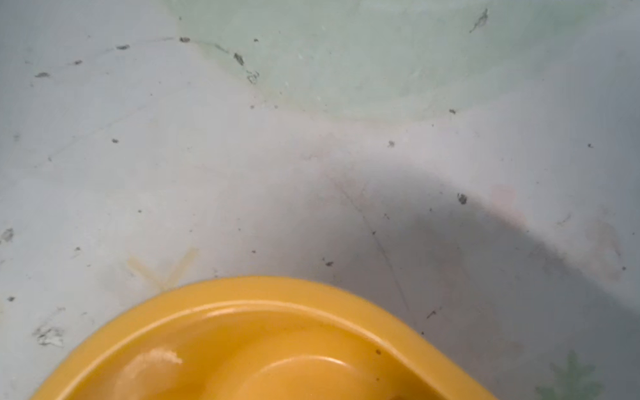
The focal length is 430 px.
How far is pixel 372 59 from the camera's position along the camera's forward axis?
165mm

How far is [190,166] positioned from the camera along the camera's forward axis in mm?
165

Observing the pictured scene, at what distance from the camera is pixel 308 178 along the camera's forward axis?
0.517 feet

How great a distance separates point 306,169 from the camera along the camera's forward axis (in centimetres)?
15.9

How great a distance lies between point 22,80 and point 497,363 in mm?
197

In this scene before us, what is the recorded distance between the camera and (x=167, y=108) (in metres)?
0.172

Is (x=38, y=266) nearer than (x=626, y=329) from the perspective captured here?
No

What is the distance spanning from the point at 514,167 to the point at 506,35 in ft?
0.154

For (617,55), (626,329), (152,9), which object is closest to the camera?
(626,329)

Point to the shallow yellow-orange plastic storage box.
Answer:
[220,287]

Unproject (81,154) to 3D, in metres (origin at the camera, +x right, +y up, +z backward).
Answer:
(-0.085, 0.014, -0.172)

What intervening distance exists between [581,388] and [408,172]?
0.295ft

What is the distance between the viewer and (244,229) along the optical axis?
15.7cm

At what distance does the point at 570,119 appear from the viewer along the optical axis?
0.149 m

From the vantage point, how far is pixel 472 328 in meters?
0.137

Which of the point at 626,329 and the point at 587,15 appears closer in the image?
the point at 626,329

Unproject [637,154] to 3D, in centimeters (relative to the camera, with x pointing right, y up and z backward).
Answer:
(11.3, 1.5, -14.3)

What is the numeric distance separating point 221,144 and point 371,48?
0.064m
